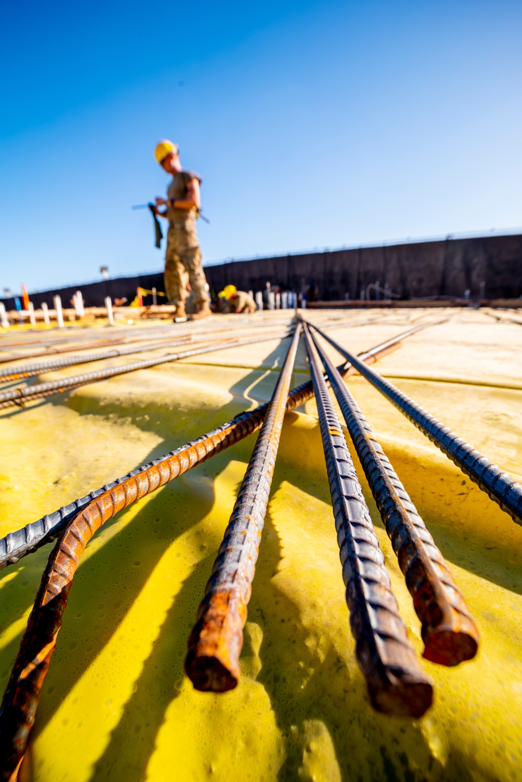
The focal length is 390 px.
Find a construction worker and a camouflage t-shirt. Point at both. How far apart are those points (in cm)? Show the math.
Construction worker: pixel (182, 235), depth ≈ 389.2 cm
Camouflage t-shirt: pixel (180, 194), depth ≈ 378.3 cm
Gap across the image ≈ 35.4 cm
Depth gap = 389.2 - 378.3 = 10.9 cm
Total distance = sqrt(gap across the image^2 + depth gap^2) = sqrt(35.4^2 + 10.9^2) = 37.0 cm
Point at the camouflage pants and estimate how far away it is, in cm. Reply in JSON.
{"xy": [184, 263], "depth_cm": 401.2}
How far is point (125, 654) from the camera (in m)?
0.875
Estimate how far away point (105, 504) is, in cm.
89.7
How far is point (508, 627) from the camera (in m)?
0.882
